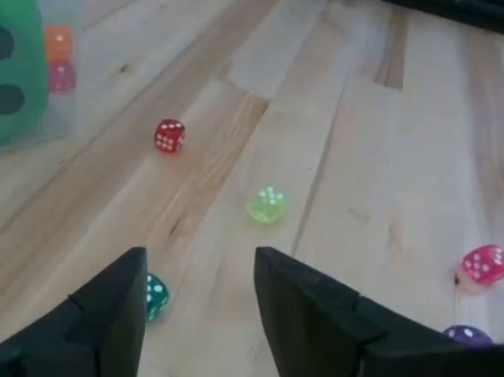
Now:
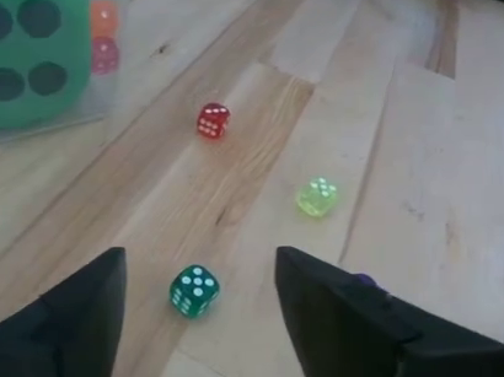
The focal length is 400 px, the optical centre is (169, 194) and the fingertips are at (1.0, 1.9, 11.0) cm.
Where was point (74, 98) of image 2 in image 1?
[34, 118]
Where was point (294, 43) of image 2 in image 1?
[251, 60]
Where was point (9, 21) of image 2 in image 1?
out of view
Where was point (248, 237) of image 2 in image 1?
[200, 245]
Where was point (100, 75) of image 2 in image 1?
[58, 95]
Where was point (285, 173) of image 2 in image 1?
[238, 184]
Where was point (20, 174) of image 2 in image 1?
out of view
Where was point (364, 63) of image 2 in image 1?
[317, 78]
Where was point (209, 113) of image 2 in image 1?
[165, 129]
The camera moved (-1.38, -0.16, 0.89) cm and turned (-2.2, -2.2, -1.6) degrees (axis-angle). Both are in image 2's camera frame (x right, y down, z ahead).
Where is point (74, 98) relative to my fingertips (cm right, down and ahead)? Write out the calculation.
In image 1: (34, 118)
Lens distortion: small
With the camera's turn undone = (34, 118) rotated by (2.2, 2.2, 1.6) degrees = (52, 99)
Shift in x = 52 - 74 = -22 px
Pixels from centre = 52 - 169 = -117 px
Depth = (focal length * move right - pixels from centre * move ahead) / shift = (400 * (-1.38) - (-117) * 0.89) / (-22) = (-552 - (-104.13)) / (-22) = -447.87 / (-22) = 20.4 cm
Right of the camera = (x - centre x) * depth / focal length = (74 - 169) * 20.4 / 400 = -4.8 cm
Down from the camera = (y - centre y) * depth / focal length = (98 - 194) * 20.4 / 400 = -4.9 cm
Offset = (right, down, depth) - fingertips = (-4.8, -4.9, 20.4) - (1.0, 1.9, 11.0) = (-5.8, -6.8, 9.4) cm
Would closing now pinch that exact spot? no
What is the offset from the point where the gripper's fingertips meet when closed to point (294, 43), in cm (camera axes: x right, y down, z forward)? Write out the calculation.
In image 1: (251, 60)
Lens distortion: small
With the camera's turn undone = (251, 60) rotated by (2.2, 2.2, 1.6) degrees = (272, 44)
Shift in x = 272 - 294 = -22 px
Pixels from centre = 272 - 169 = 103 px
Depth = (focal length * move right - pixels from centre * move ahead) / shift = (400 * (-1.38) - 103 * 0.89) / (-22) = (-552 - 91.67) / (-22) = -643.67 / (-22) = 29.3 cm
Right of the camera = (x - centre x) * depth / focal length = (294 - 169) * 29.3 / 400 = 9.2 cm
Down from the camera = (y - centre y) * depth / focal length = (43 - 194) * 29.3 / 400 = -11.1 cm
Offset = (right, down, depth) - fingertips = (9.2, -11.1, 29.3) - (1.0, 1.9, 11.0) = (8.2, -13.0, 18.3) cm
Would closing now pinch that exact spot? no
